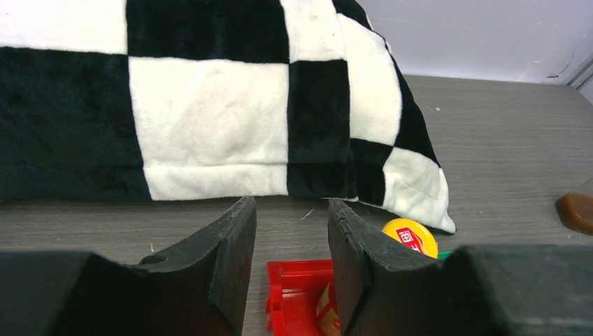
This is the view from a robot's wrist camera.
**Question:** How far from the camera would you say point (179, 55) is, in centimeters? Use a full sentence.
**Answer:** In camera coordinates, point (179, 55) has a depth of 27.1 cm.

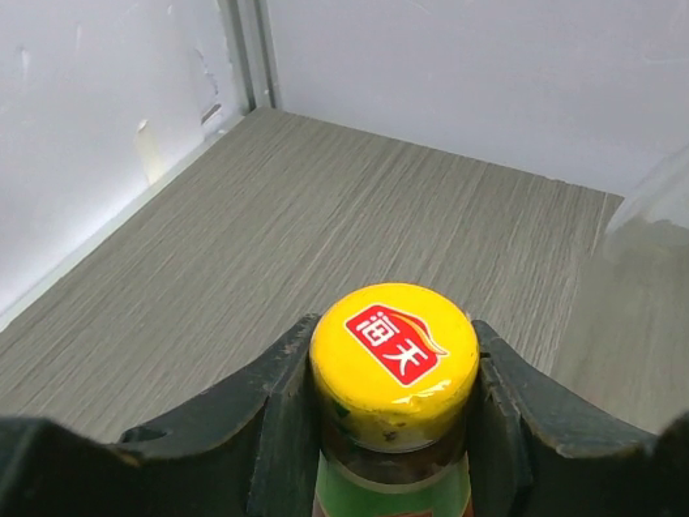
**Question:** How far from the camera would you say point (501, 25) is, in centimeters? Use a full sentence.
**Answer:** In camera coordinates, point (501, 25) has a depth of 42.1 cm.

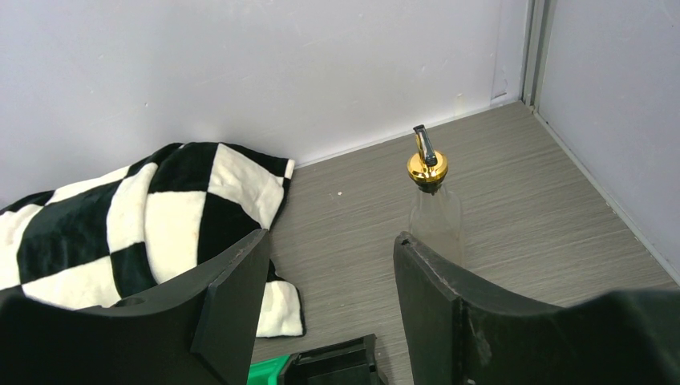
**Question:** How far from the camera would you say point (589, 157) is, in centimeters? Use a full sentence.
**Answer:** In camera coordinates, point (589, 157) has a depth of 56.6 cm.

